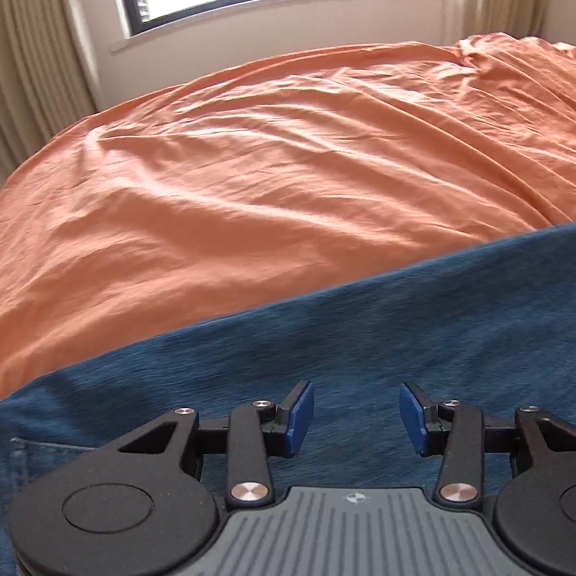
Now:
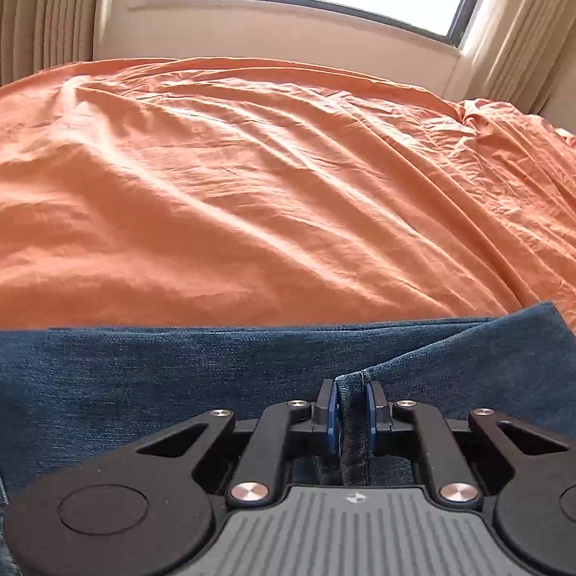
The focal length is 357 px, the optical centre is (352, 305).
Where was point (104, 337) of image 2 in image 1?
[202, 327]
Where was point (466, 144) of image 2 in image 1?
[469, 84]
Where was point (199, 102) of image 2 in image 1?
[216, 119]
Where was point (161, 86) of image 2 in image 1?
[176, 114]
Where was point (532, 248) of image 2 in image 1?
[550, 167]
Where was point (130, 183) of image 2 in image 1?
[183, 207]
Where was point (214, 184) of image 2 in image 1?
[255, 187]
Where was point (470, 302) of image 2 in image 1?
[499, 227]
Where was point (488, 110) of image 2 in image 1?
[483, 46]
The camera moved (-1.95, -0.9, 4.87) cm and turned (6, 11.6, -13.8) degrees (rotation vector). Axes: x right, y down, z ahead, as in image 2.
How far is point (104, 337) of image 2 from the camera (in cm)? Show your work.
Same point in image 1: (202, 327)
Lens distortion: too large to triangulate
Depth by eye ~ 15.1 cm
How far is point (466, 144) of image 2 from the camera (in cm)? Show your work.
Same point in image 1: (469, 84)
Lens distortion: too large to triangulate
Depth by eye ~ 55.5 cm
